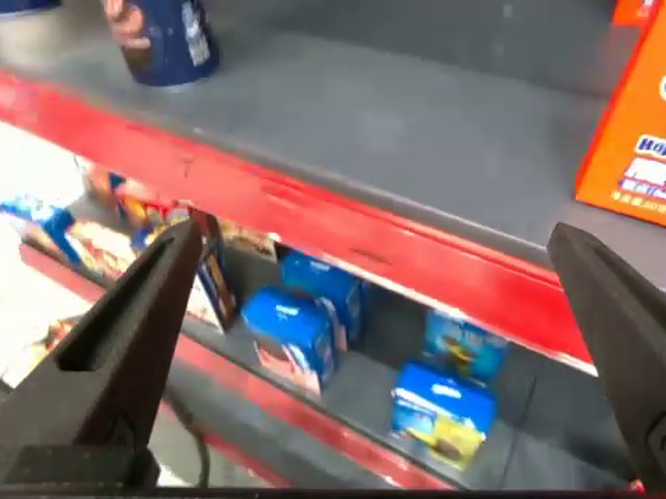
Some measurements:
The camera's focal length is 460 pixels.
The picture puts pixel 590,297 at a depth of 10.3cm.
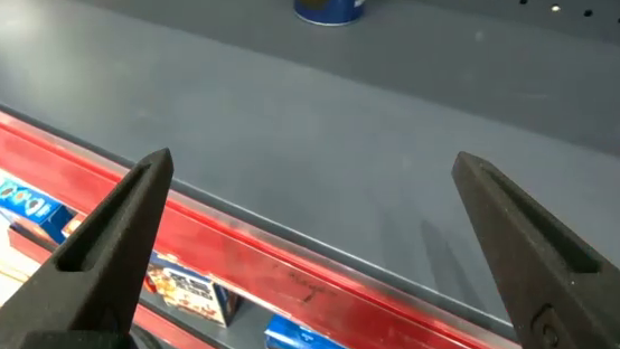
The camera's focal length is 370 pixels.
The picture puts the shelf at 403,118 at a depth of 25.4cm.
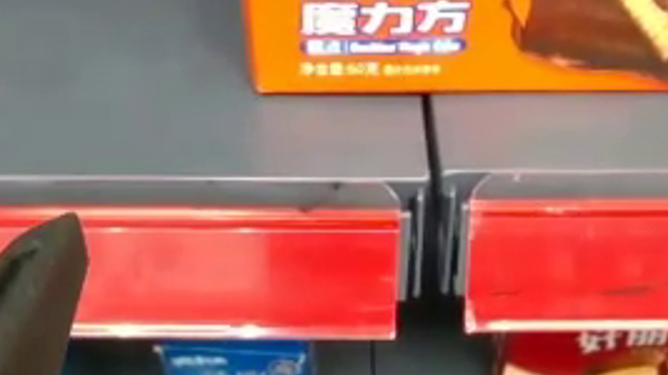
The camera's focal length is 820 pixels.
The picture puts pixel 128,323 at a depth of 25.6cm.
